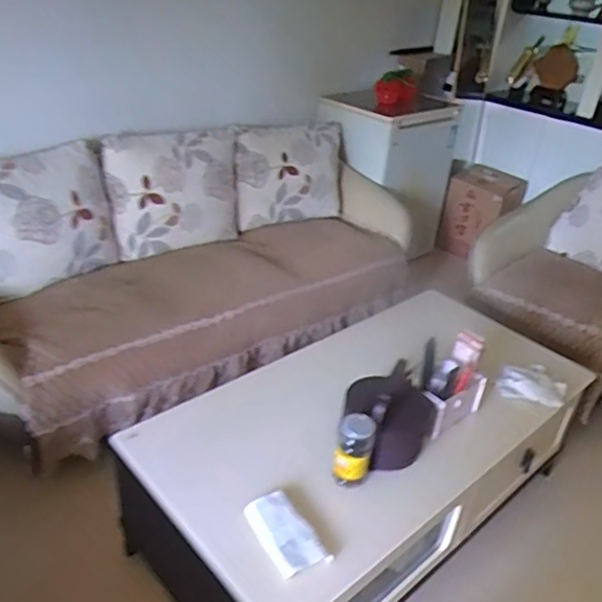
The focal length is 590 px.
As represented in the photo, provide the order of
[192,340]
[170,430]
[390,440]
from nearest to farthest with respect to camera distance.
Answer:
[390,440] < [170,430] < [192,340]

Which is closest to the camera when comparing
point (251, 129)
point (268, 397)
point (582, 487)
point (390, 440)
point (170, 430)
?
point (390, 440)

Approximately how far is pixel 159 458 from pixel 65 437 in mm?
385

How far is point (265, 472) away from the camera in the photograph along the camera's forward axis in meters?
1.757

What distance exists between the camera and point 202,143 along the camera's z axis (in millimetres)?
2374

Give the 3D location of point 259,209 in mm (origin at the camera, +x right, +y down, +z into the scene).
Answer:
(-181, -402, 2595)

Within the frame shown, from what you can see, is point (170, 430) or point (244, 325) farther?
point (244, 325)

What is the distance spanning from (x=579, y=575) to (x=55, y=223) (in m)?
2.057

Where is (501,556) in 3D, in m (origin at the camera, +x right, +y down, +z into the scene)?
(0.625, 0.798, 1.846)

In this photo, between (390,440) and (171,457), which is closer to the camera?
(390,440)

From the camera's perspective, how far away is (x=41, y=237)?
1958 mm

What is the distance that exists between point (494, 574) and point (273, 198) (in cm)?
166.9

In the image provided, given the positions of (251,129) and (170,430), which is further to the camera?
(251,129)

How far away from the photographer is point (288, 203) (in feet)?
8.632

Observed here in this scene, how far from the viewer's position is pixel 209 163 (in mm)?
2333

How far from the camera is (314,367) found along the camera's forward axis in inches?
71.82

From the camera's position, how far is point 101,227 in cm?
215.1

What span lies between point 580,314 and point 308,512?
154.5 centimetres

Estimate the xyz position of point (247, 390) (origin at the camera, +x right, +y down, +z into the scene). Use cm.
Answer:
(-15.7, 26.1, 172.5)

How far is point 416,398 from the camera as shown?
141.6cm

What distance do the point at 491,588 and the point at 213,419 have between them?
94.5cm

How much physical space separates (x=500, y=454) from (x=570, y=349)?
76.6 centimetres

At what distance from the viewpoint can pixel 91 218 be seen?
2.100 meters
